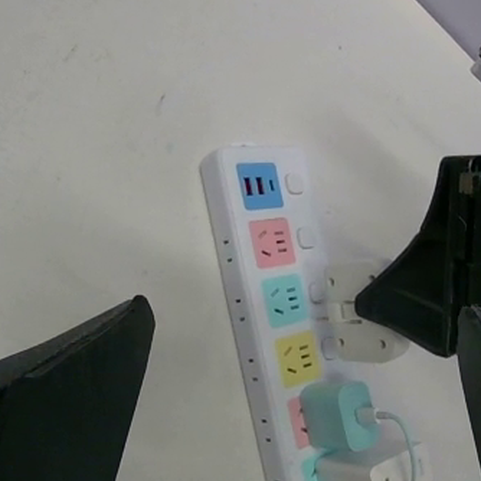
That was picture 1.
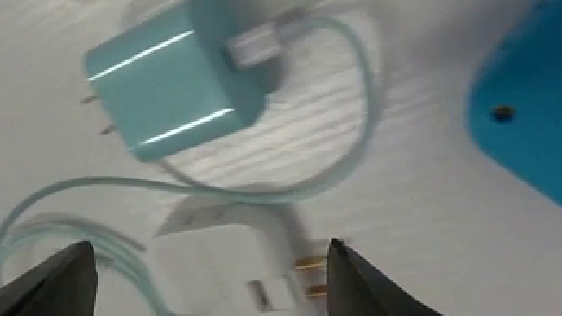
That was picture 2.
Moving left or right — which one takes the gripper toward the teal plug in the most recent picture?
left
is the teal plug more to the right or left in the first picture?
right
